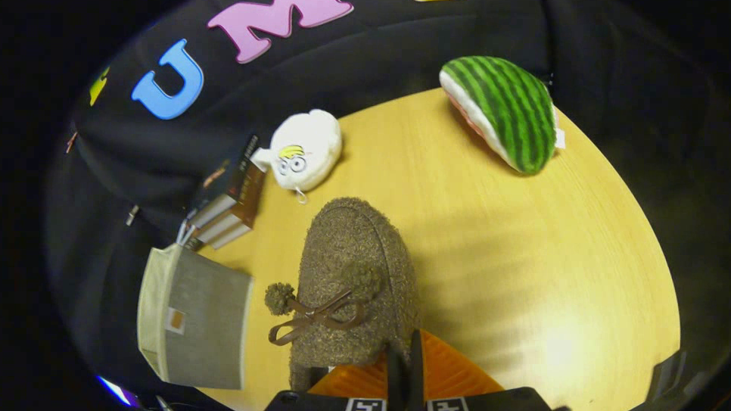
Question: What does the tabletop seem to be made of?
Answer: It looks like light wood or a wood-effect laminate.

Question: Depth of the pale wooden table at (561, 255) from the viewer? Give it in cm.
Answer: 20.7

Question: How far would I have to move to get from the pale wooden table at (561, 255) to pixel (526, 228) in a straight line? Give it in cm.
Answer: 5.8

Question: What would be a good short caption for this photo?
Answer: Robot gripper reaching for a fuzzy slipper

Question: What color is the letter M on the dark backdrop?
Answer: Pink

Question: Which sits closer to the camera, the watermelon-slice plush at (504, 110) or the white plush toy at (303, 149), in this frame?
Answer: watermelon-slice plush

